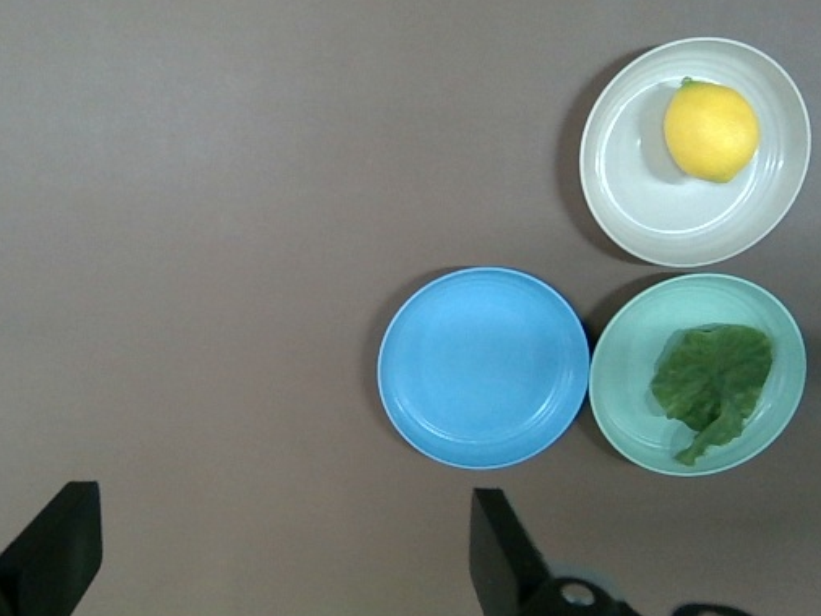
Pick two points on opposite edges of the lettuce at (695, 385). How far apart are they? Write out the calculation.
Physical size ≈ 9.6 cm
Edges: (657, 368), (753, 411)
Size in the image = √((753 - 657)² + (411 - 368)²) = 105 px
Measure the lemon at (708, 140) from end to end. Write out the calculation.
Physical size ≈ 7.6 cm
Edges: (699, 179), (722, 86)
Size in the image = √((722 - 699)² + (179 - 86)²) = 96 px
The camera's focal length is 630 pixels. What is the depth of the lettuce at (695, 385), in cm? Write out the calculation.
Distance from the camera = focal length × physical size / size in the image = 630 × 9.6 / 105 = 57.6 cm
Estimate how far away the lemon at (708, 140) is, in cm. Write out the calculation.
Distance from the camera = focal length × physical size / size in the image = 630 × 7.6 / 96 = 49.9 cm
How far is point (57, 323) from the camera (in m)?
0.62
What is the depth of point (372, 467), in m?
0.63
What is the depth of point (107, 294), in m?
0.61
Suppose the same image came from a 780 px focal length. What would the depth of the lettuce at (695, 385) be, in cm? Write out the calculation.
Distance from the camera = focal length × physical size / size in the image = 780 × 9.6 / 105 = 71.3 cm
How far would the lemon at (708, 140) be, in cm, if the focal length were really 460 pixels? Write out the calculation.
Distance from the camera = focal length × physical size / size in the image = 460 × 7.6 / 96 = 36.4 cm
